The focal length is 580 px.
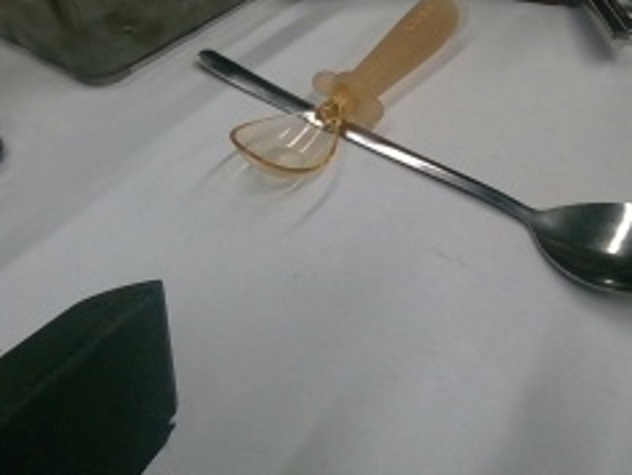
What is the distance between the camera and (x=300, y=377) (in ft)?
0.467

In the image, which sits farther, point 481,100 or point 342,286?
point 481,100

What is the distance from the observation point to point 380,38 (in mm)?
242

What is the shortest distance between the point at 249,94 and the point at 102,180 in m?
0.060

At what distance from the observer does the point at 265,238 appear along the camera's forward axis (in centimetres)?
17.1

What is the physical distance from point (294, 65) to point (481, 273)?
11.4 centimetres

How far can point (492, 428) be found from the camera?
0.436 ft

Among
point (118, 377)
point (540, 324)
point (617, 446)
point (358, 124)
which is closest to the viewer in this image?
point (118, 377)

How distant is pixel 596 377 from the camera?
141mm

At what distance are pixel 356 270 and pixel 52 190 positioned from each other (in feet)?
0.303

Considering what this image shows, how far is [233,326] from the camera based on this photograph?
0.152 m

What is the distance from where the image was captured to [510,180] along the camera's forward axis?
0.619ft

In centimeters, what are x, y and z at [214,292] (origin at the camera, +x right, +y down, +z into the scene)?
(-2.6, 1.5, 15.9)

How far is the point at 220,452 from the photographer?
13.0 centimetres

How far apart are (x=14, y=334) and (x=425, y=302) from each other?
0.102 m

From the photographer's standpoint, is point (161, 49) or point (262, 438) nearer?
point (262, 438)

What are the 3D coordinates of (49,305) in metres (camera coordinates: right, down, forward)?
(-0.066, 0.017, 0.156)

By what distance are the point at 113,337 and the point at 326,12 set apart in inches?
8.46

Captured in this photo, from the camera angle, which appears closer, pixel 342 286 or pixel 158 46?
pixel 342 286

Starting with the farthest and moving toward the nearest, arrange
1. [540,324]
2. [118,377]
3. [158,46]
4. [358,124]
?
[158,46] → [358,124] → [540,324] → [118,377]

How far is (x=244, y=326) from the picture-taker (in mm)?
152

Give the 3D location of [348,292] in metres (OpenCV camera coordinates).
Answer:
(0.009, 0.015, 0.159)

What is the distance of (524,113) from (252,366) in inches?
5.52
